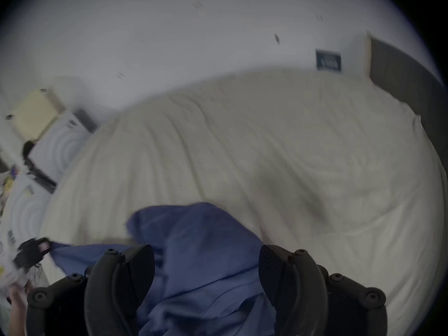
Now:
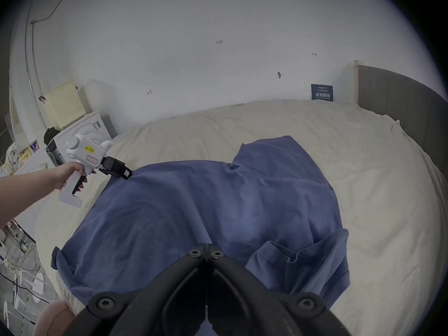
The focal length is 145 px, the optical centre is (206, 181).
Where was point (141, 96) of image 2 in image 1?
[111, 81]
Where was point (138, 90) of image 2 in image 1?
[107, 75]
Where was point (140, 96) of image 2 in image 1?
[110, 81]
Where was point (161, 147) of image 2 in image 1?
[135, 157]
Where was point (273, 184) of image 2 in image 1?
hidden
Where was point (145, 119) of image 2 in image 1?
[121, 105]
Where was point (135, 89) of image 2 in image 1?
[103, 75]
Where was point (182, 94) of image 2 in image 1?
[157, 70]
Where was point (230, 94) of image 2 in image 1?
[216, 63]
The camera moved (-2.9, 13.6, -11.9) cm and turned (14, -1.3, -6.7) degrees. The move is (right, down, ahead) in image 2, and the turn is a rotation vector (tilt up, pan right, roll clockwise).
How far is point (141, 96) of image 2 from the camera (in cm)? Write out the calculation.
In image 1: (111, 81)
Lens distortion: too large to triangulate
Depth ≈ 102.3 cm
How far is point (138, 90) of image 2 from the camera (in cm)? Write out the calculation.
In image 1: (107, 75)
Lens distortion: too large to triangulate
Depth ≈ 99.2 cm
